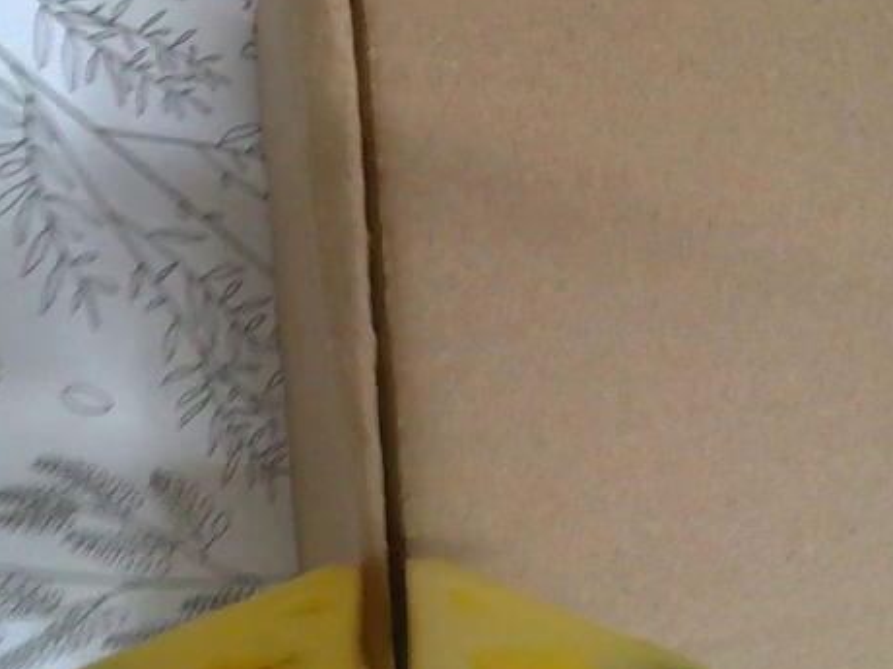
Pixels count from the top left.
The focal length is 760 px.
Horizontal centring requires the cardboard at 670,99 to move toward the left.
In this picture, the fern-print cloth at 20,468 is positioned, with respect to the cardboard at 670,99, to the left.
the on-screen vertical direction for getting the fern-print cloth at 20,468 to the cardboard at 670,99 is up
